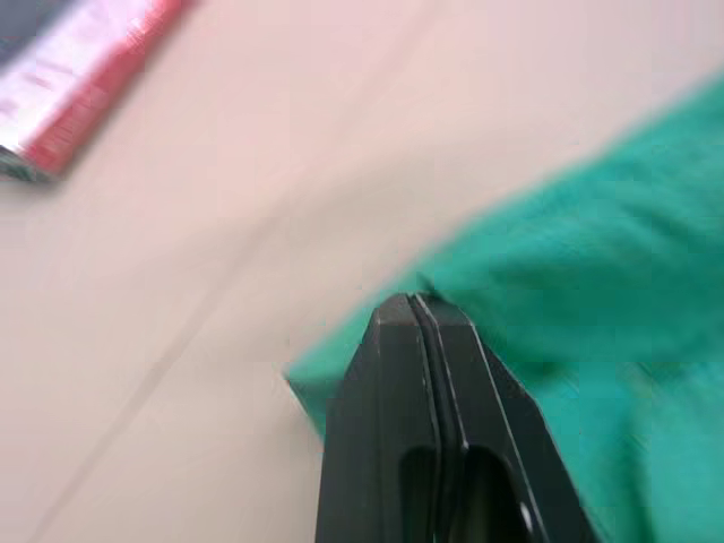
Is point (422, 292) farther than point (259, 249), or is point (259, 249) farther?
point (259, 249)

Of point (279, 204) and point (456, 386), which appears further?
point (279, 204)

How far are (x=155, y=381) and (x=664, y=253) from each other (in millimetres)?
168

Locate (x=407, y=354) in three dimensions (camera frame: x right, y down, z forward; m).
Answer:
(0.007, 0.013, 0.068)

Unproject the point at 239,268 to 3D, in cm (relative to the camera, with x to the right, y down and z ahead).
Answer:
(-4.8, -0.1, 17.6)

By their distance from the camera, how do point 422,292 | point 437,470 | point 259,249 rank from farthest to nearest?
point 259,249, point 422,292, point 437,470

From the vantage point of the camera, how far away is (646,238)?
91mm

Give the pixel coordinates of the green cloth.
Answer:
(566, 294)

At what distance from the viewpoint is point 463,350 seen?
0.07m

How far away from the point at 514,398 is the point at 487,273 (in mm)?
31

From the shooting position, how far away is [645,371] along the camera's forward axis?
3.82 inches

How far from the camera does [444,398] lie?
63 mm

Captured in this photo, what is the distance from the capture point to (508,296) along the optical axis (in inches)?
3.50

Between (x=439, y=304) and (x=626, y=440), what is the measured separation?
0.173 ft

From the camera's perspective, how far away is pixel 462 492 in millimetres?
59

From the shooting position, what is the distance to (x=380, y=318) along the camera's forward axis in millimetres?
75

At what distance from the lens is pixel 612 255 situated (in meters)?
0.09

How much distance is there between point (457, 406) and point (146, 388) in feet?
0.48
